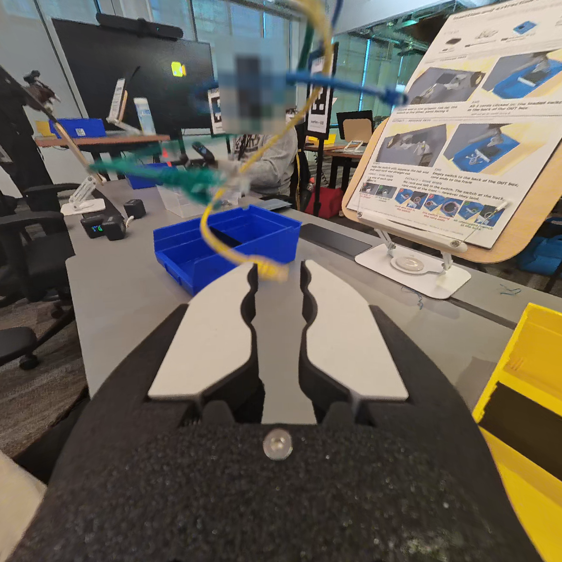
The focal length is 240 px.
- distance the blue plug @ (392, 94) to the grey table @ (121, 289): 58.9 cm.
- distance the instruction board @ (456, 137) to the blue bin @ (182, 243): 61.2 cm.
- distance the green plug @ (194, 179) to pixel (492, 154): 47.3 cm.
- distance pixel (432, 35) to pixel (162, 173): 754.2 cm.
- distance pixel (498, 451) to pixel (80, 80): 427.4 cm.
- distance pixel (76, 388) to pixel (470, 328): 147.2 cm.
